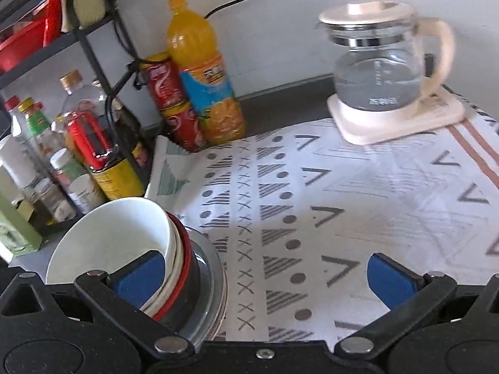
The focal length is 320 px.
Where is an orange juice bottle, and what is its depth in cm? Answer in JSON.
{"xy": [191, 37], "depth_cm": 47.6}
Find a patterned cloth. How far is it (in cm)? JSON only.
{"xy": [294, 207], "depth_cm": 44.2}
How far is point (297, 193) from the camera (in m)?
0.458
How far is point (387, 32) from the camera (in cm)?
38.9
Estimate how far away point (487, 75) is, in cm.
64.3
